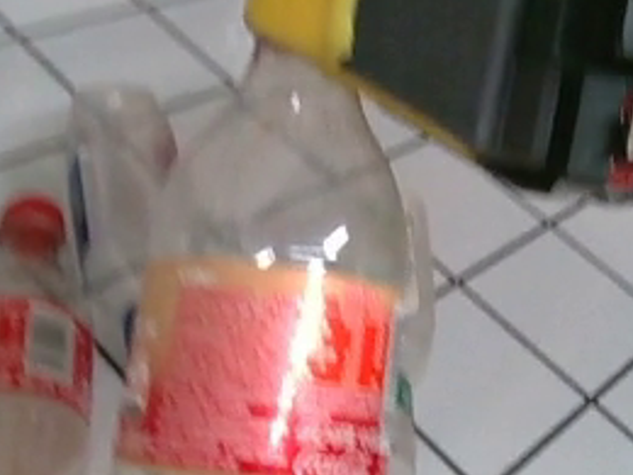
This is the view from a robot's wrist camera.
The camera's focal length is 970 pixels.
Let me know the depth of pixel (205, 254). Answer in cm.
Roughly 20.3 cm from the viewpoint.
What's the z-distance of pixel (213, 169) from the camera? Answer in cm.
I'd say 21.2 cm.
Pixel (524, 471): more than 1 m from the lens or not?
No.
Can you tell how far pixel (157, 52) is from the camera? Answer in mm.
I'd say 640 mm.
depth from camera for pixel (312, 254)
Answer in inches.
About 8.0 in.
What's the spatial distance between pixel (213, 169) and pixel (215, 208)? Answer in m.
Estimated: 0.010 m.
